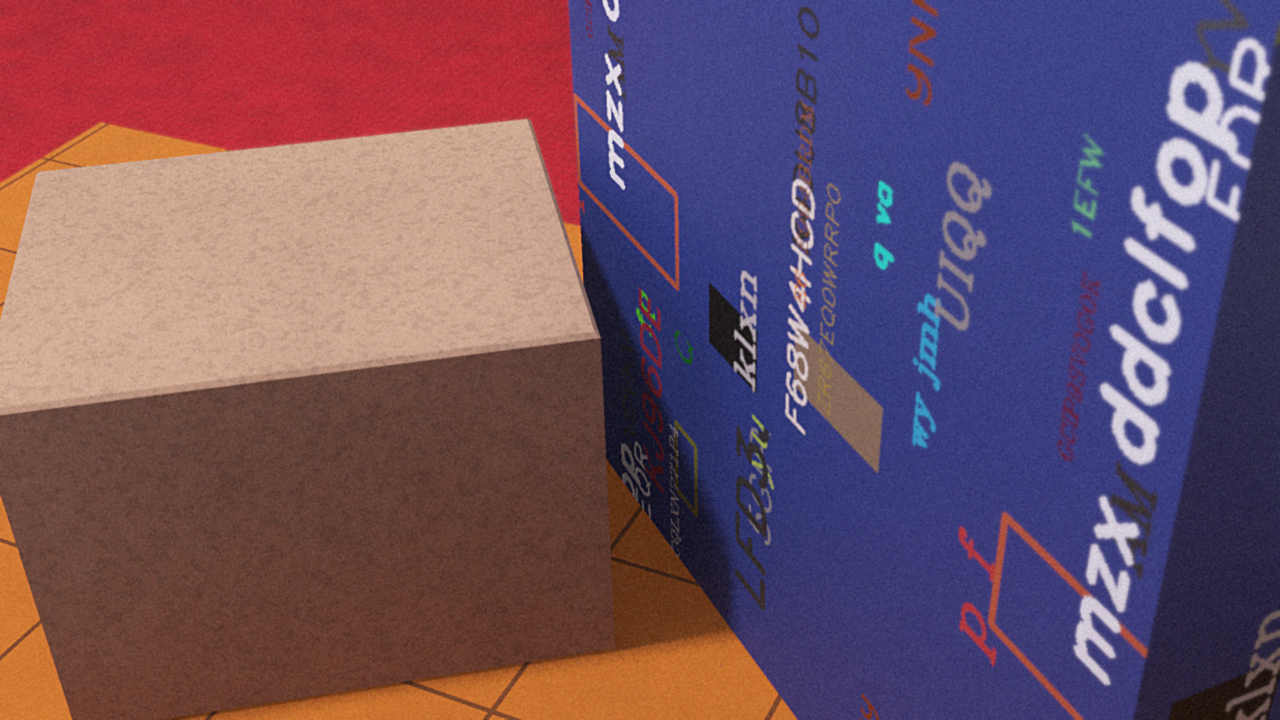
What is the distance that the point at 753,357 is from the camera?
0.249 meters

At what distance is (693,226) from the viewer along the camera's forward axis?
0.258 meters

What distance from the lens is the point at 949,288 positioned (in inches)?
7.52

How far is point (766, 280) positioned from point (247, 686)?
0.378 ft

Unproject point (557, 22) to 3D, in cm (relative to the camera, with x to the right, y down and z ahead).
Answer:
(-12.9, -52.8, 251.8)

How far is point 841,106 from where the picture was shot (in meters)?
0.204

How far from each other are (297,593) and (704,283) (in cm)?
8.4

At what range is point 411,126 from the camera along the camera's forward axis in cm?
222.5

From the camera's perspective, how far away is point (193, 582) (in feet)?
0.855

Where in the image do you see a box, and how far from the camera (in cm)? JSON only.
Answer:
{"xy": [303, 421], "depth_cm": 24.7}

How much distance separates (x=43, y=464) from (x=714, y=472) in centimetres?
10.9

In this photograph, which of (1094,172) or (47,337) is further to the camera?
(47,337)

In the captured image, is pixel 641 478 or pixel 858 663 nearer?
pixel 858 663

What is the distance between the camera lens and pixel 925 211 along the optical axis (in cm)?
19.2

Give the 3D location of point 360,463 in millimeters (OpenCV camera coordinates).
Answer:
(-44, 16, 254)

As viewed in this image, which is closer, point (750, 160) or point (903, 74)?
point (903, 74)

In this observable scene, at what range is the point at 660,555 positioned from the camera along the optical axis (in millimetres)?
308

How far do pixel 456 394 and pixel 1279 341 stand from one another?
0.430 ft
